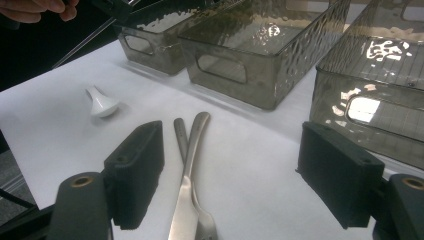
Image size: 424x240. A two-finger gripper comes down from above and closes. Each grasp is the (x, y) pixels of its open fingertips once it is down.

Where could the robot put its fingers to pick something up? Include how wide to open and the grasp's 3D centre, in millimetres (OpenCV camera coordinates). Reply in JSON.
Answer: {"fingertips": [[87, 109], [111, 94]], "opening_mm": 43, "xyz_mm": [-179, -30, 347]}

